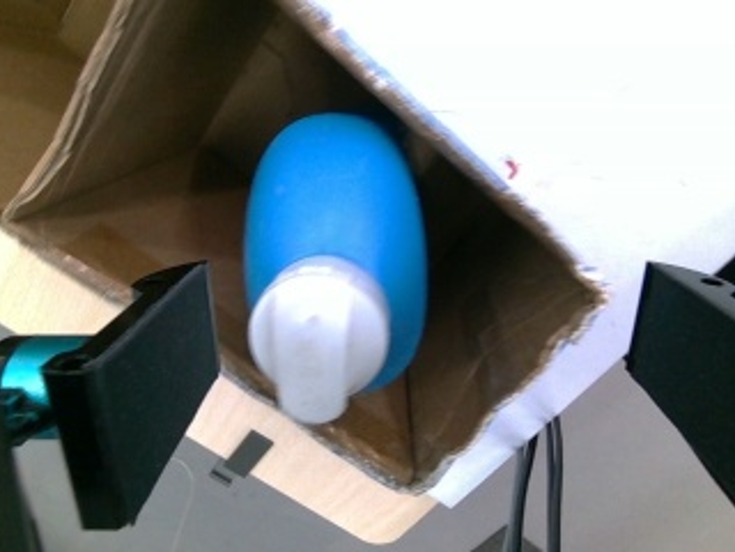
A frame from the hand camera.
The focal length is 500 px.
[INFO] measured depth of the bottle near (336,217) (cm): 13.1
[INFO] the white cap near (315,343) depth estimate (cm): 10.9
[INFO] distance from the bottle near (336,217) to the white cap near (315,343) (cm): 3.7
